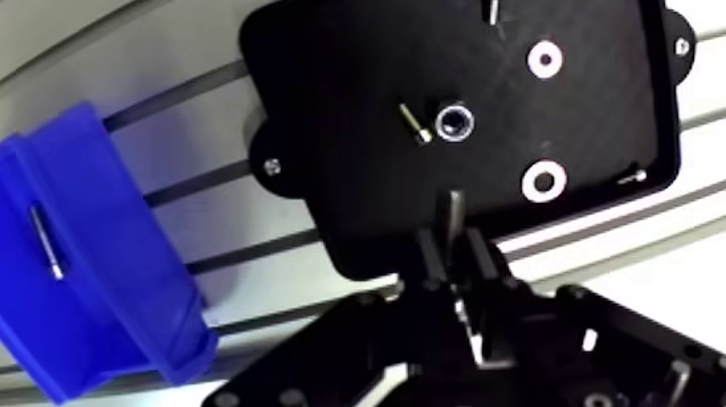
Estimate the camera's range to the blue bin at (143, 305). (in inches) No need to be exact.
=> 9 inches
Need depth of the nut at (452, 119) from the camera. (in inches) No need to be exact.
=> 9 inches
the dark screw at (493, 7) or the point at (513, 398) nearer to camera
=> the point at (513, 398)
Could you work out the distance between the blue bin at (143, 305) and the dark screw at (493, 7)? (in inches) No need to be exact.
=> 9 inches
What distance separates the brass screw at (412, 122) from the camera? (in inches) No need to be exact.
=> 9 inches
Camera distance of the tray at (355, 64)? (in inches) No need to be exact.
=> 9 inches
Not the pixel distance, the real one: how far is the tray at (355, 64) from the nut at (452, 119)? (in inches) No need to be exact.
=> 2 inches
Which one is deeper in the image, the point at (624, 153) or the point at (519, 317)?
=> the point at (624, 153)
